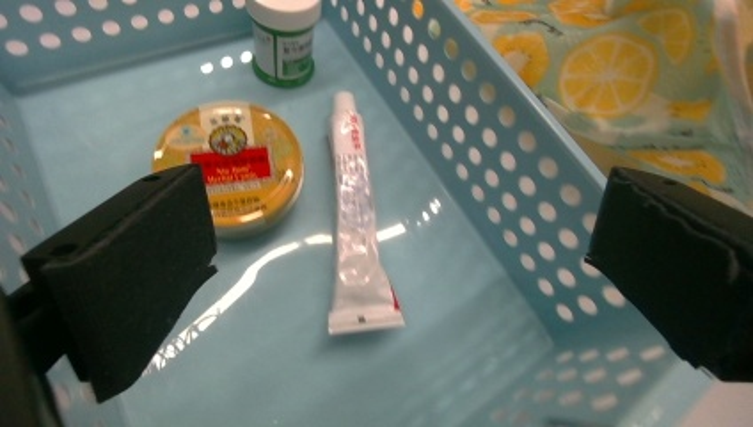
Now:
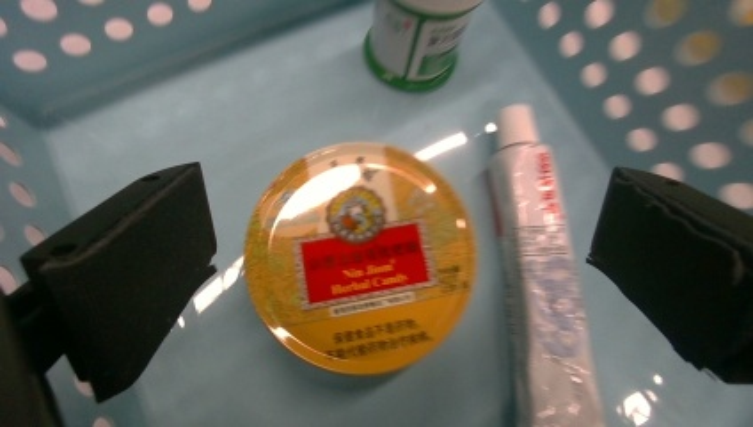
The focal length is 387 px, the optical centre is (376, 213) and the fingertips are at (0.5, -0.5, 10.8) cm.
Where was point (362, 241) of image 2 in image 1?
[231, 155]
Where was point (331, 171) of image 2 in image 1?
[214, 115]
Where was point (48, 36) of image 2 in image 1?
[33, 32]
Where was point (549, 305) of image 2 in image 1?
[352, 199]
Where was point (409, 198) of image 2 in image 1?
[263, 133]
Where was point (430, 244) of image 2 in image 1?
[273, 158]
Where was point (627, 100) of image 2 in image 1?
[407, 90]
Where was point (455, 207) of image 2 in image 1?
[291, 139]
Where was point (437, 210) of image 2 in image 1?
[280, 140]
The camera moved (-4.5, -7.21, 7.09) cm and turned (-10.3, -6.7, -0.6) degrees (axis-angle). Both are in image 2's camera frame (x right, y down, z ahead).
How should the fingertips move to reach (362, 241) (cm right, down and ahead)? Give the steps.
In image 1: (231, 155)
Lens distortion: small
Without the rotation = (231, 155) rotated by (10.3, 6.7, 0.6) degrees = (277, 83)
Parallax in y = 83 - 241 = -158 px
Pixels from centre = 83 - 213 = -130 px
Depth = (focal length * move down - pixels from centre * move ahead) / parallax = (387 * (-7.21) - (-130) * 7.09) / (-158) = (-2790.27 - (-921.7)) / (-158) = -1868.57 / (-158) = 11.8 cm
Right of the camera = (x - centre x) * depth / focal length = (362 - 376) * 11.8 / 387 = -0.4 cm
Down from the camera = (y - centre y) * depth / focal length = (241 - 213) * 11.8 / 387 = 0.9 cm
From the fingertips = (right, down, depth) - fingertips = (-0.4, 0.9, 11.8) - (0.5, -0.5, 10.8) = (-0.9, 1.4, 1.0) cm
Between the fingers? maybe
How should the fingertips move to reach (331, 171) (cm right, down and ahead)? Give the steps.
In image 1: (214, 115)
Lens distortion: small
Without the rotation = (214, 115) rotated by (10.3, 6.7, 0.6) degrees = (258, 41)
Parallax in y = 41 - 171 = -130 px
Pixels from centre = 41 - 213 = -172 px
Depth = (focal length * move down - pixels from centre * move ahead) / parallax = (387 * (-7.21) - (-172) * 7.09) / (-130) = (-2790.27 - (-1219.48)) / (-130) = -1570.79 / (-130) = 12.1 cm
Right of the camera = (x - centre x) * depth / focal length = (331 - 376) * 12.1 / 387 = -1.4 cm
Down from the camera = (y - centre y) * depth / focal length = (171 - 213) * 12.1 / 387 = -1.3 cm
From the fingertips = (right, down, depth) - fingertips = (-1.4, -1.3, 12.1) - (0.5, -0.5, 10.8) = (-1.9, -0.8, 1.3) cm
Between the fingers? no
